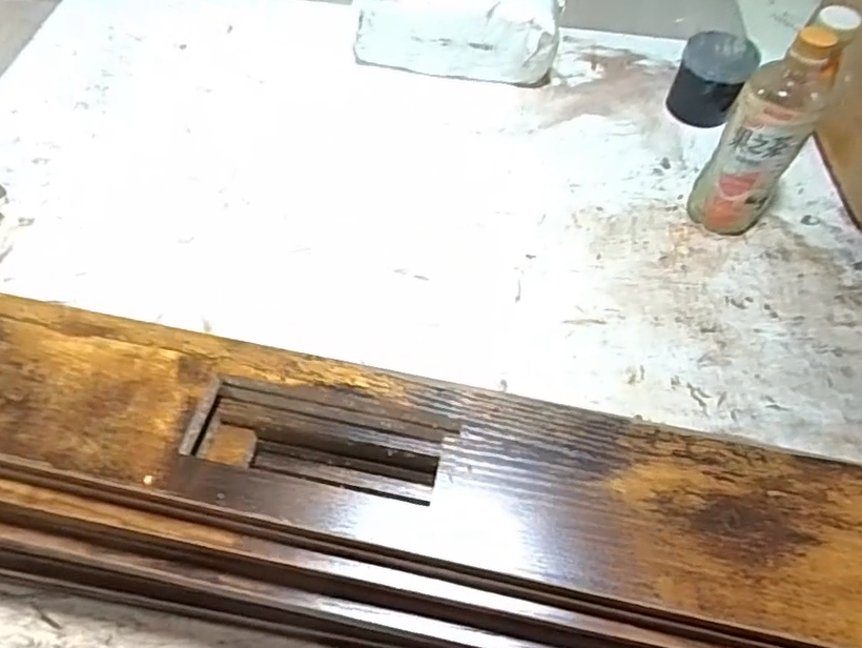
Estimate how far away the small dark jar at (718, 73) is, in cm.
73.4
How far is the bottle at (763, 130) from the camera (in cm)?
58.3
